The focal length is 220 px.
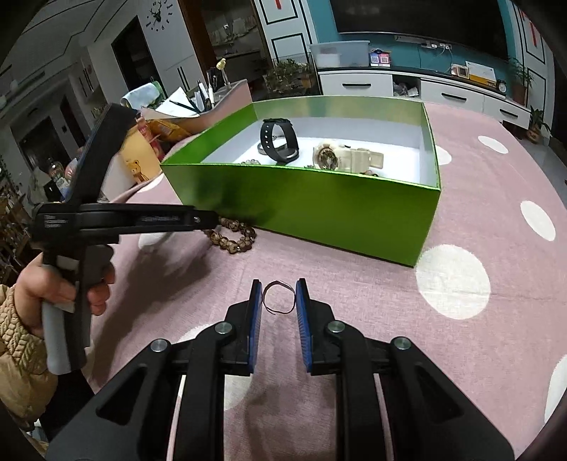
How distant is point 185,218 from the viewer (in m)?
0.155

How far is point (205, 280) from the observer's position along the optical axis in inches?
7.37

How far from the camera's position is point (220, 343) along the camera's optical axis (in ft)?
0.218

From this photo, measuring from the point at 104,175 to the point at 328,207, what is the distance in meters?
0.164

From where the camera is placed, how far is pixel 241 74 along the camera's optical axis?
9.080 ft

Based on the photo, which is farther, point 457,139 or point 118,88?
point 118,88

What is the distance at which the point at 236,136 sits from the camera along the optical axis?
323mm

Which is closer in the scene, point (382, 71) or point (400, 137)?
point (400, 137)

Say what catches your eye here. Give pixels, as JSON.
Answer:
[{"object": "thin wire ring", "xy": [279, 297]}, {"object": "quilted tan sleeve", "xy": [18, 355]}]

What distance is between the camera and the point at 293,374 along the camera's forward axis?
117mm

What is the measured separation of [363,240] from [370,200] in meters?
0.040

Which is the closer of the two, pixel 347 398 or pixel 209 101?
pixel 347 398

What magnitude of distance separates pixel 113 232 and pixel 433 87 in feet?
6.474

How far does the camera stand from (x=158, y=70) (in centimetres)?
209.8

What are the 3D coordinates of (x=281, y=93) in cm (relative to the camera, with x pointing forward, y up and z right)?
(166.6, 121.4, 1.0)

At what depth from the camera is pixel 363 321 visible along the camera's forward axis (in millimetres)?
130

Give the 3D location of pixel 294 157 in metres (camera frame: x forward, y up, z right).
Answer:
(0.289, 0.101, 0.020)

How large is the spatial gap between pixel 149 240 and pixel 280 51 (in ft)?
7.250
